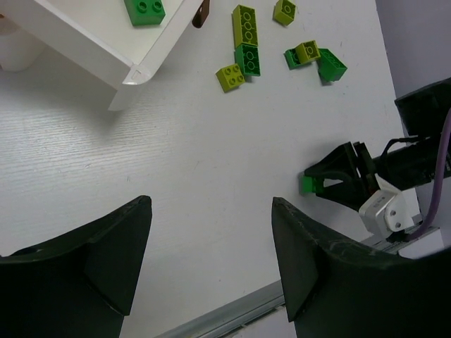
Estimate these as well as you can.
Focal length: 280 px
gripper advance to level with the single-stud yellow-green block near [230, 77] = 0.29 meters
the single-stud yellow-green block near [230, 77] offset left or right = 0.02 meters right
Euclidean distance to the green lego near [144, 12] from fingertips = 0.22 meters
